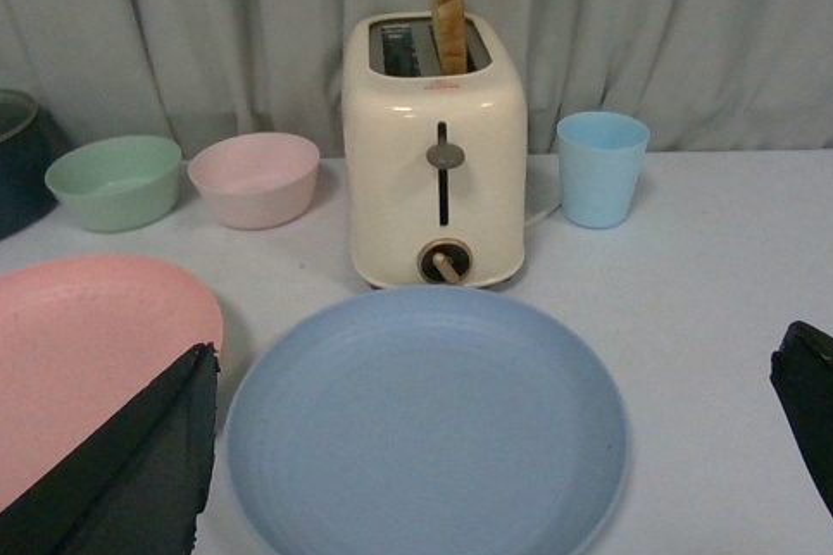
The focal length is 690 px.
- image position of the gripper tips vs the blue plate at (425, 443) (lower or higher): Higher
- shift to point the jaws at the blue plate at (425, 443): Left: 2 mm, then down: 262 mm
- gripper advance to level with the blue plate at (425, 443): 202 mm
